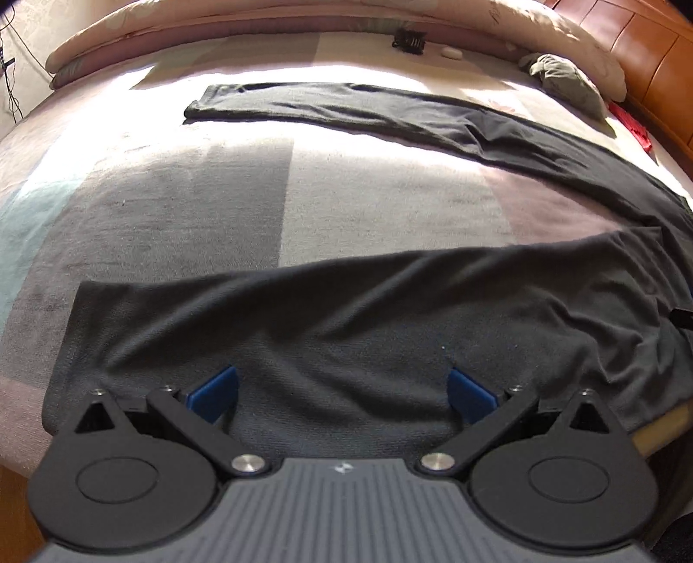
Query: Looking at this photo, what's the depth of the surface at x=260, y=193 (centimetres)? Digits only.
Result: 22.9
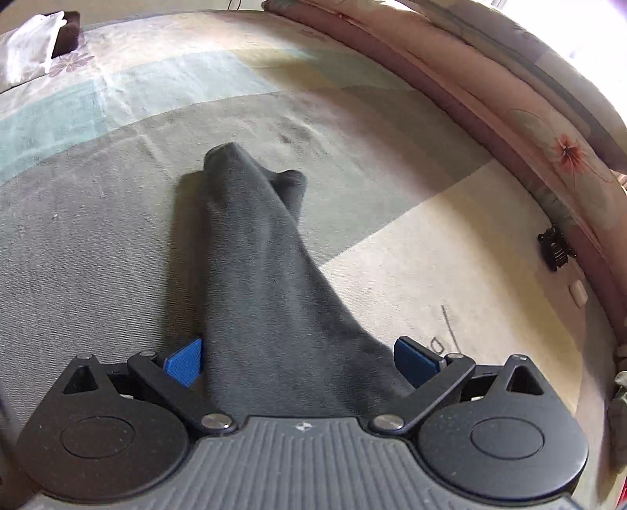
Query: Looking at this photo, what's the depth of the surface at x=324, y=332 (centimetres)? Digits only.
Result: 18.1
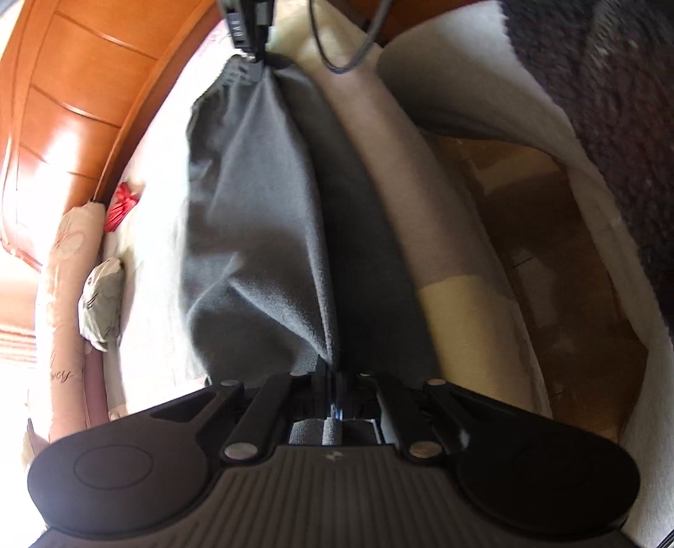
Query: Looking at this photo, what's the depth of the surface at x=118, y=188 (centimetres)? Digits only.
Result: 71.8
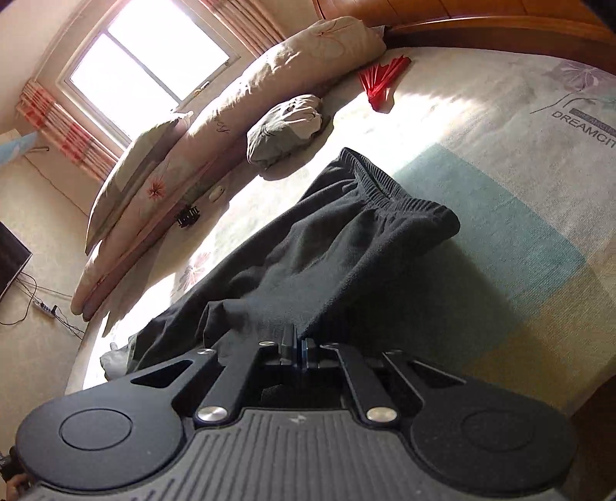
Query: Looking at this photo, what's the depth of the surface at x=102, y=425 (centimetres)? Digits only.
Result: 4.5
